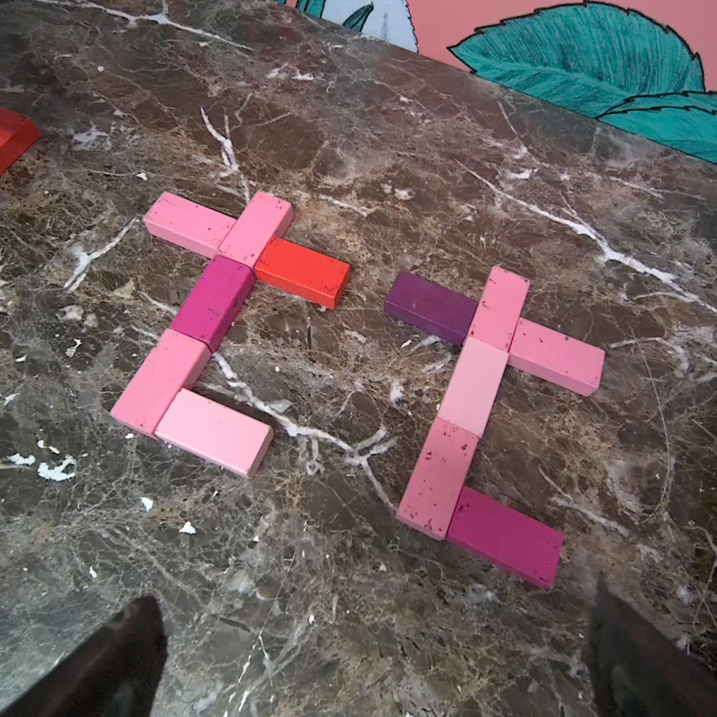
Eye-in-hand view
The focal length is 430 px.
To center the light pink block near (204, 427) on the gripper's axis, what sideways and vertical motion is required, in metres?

left 0.101, then down 0.049

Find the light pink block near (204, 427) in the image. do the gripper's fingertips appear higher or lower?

lower

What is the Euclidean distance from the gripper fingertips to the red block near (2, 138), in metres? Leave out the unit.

0.423

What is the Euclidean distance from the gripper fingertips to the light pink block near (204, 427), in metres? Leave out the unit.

0.184

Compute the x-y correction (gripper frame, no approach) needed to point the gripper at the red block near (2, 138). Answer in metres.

left 0.285, then up 0.094

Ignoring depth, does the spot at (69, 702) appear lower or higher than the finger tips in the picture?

lower

